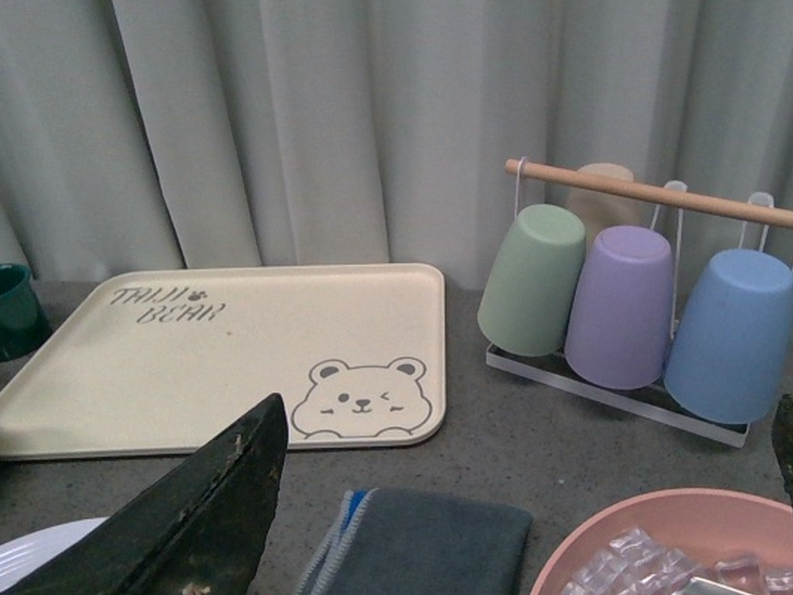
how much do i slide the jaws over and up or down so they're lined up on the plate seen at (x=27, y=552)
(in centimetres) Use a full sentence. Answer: To face the plate seen at (x=27, y=552) head-on, the hand should translate 27.3 cm left and 24.9 cm down.
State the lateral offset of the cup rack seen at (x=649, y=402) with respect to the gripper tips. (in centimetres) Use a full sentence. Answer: The sideways correction needed to align the end effector with the cup rack seen at (x=649, y=402) is 13.7 cm right.
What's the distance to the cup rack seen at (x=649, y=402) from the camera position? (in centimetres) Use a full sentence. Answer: The camera sees the cup rack seen at (x=649, y=402) at a depth of 48.1 cm.
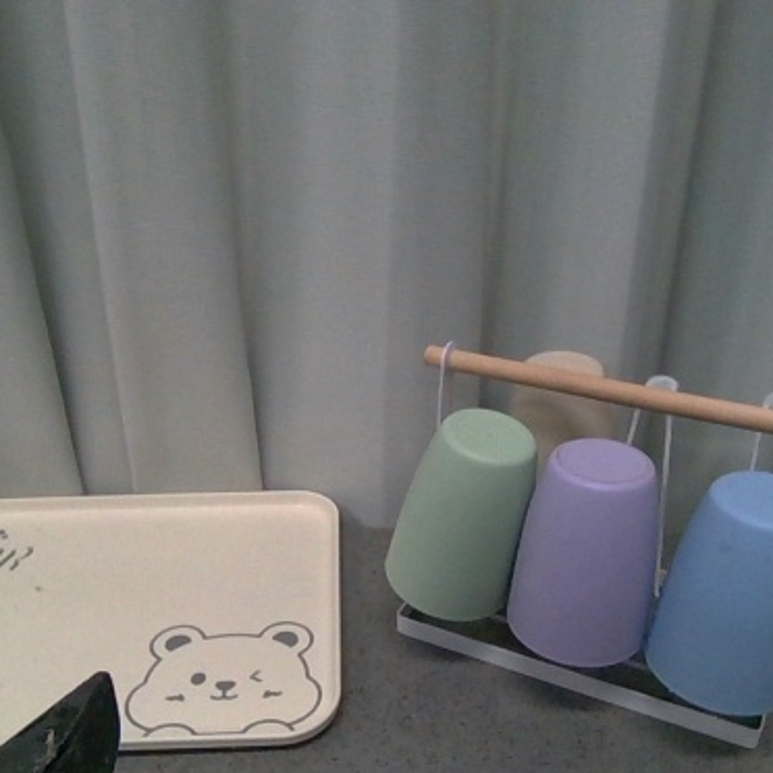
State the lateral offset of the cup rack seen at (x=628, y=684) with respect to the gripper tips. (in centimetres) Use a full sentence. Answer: The sideways correction needed to align the end effector with the cup rack seen at (x=628, y=684) is 14.0 cm right.
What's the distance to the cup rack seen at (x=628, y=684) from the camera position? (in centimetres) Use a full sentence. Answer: The camera sees the cup rack seen at (x=628, y=684) at a depth of 48.1 cm.
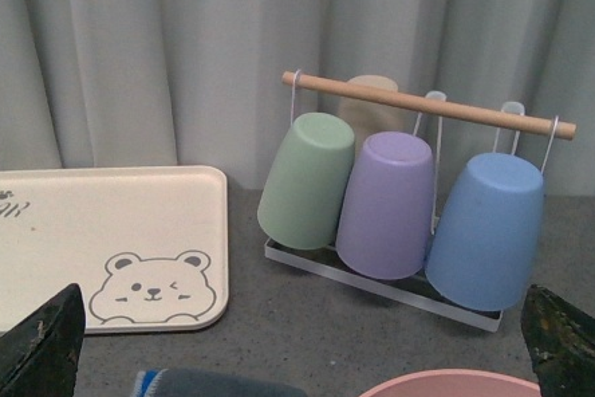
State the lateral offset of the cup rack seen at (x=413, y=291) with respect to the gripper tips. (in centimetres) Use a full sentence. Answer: The sideways correction needed to align the end effector with the cup rack seen at (x=413, y=291) is 13.9 cm right.
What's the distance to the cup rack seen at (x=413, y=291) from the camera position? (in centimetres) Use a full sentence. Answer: The camera sees the cup rack seen at (x=413, y=291) at a depth of 47.9 cm.
